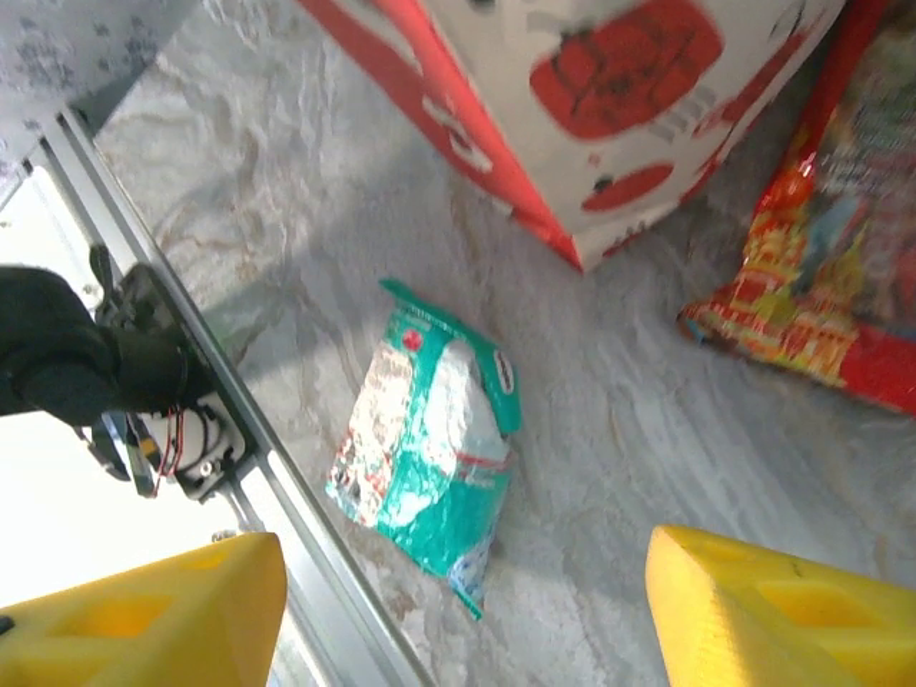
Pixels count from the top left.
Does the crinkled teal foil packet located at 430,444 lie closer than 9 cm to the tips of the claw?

no

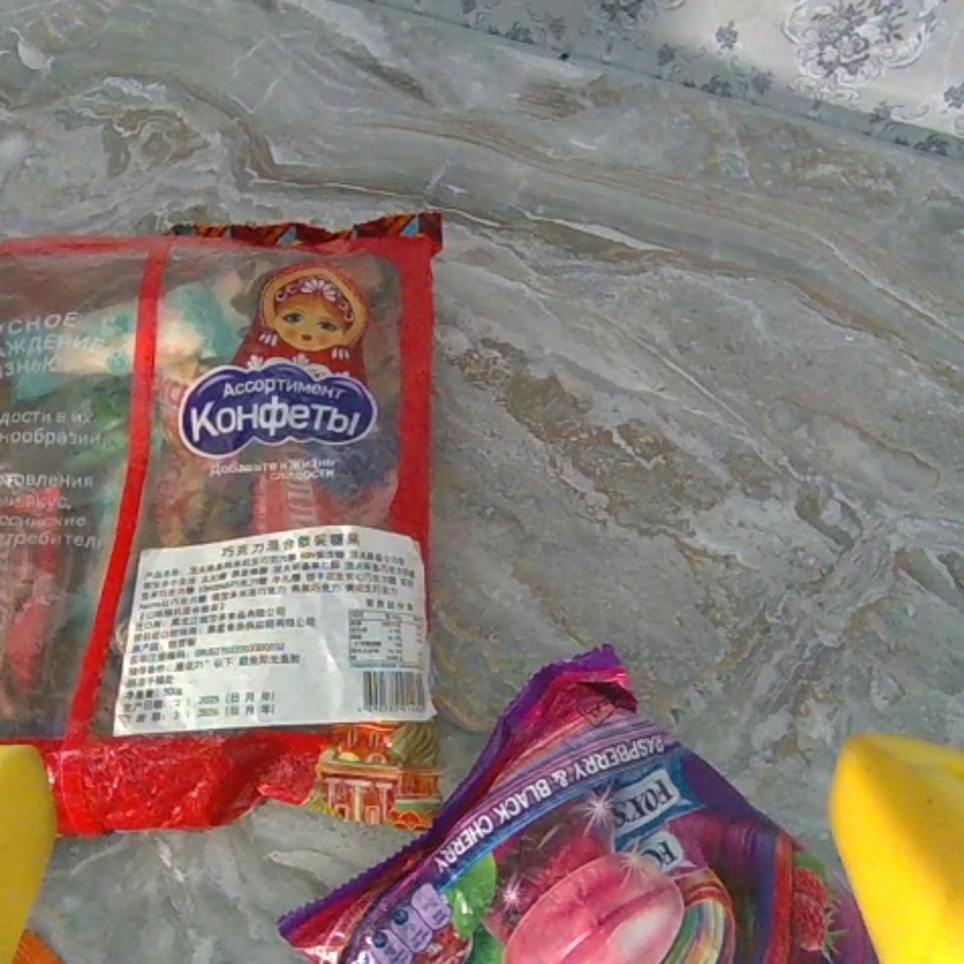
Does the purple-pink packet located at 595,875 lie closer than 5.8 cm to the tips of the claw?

no

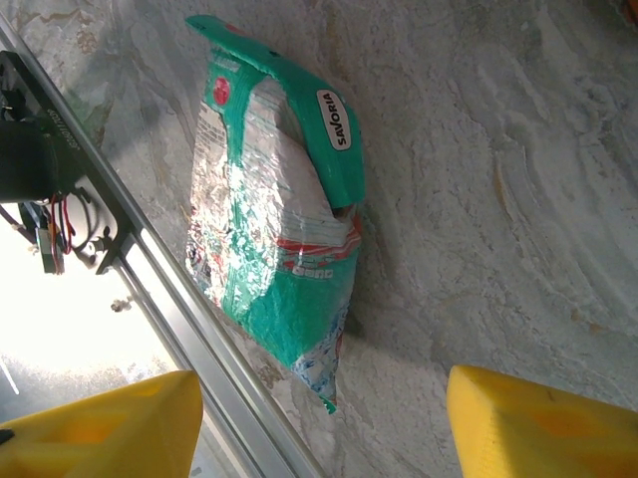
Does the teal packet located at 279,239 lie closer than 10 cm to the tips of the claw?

yes

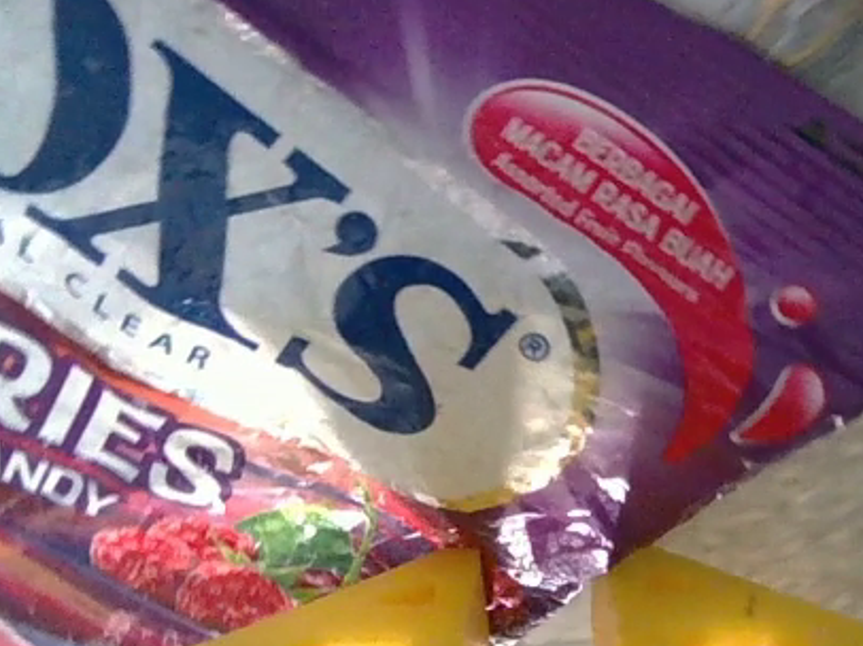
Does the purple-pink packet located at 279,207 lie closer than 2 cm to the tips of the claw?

no

